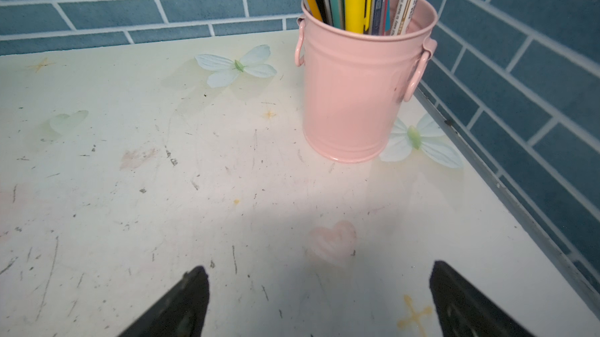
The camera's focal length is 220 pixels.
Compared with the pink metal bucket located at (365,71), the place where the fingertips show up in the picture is lower.
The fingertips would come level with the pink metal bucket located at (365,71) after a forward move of 92 millimetres.
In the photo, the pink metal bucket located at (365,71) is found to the right of the gripper.
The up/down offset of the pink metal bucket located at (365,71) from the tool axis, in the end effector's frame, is 62 millimetres up.
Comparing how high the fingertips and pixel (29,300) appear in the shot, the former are higher.
